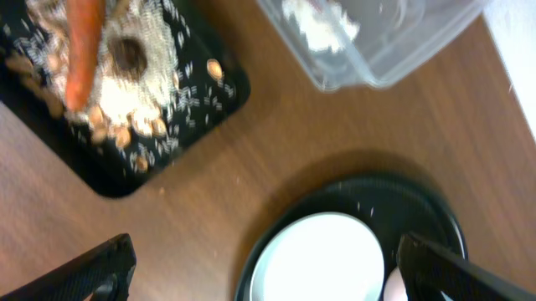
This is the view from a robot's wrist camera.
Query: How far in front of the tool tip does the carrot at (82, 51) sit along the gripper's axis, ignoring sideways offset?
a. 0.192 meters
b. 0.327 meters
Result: a
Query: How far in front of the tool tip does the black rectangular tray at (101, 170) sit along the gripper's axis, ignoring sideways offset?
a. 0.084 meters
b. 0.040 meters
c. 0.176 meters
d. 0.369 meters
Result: c
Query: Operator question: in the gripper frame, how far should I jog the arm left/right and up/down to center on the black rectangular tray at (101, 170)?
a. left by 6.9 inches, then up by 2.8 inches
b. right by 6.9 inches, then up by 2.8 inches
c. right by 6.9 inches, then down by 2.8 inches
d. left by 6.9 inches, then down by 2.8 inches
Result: d
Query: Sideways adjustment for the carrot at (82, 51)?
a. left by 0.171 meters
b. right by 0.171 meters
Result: a
